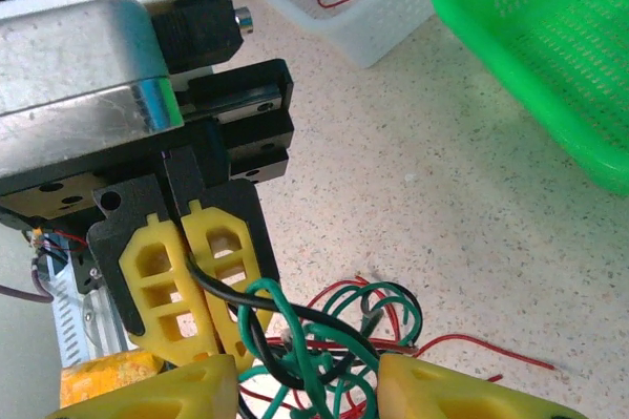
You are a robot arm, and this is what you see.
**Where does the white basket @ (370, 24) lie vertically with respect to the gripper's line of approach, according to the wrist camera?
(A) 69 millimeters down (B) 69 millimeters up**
B

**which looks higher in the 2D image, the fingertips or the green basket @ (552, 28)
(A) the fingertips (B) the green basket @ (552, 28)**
B

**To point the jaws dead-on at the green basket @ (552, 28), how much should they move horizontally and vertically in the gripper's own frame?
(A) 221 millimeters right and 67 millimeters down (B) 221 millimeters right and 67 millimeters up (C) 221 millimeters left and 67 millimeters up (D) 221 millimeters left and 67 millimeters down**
B

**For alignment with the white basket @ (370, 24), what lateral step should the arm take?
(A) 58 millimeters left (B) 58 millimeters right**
B

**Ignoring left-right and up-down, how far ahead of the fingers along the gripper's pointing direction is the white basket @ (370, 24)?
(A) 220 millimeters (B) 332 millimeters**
B

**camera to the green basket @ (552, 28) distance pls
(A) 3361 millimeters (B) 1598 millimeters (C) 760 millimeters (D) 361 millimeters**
D

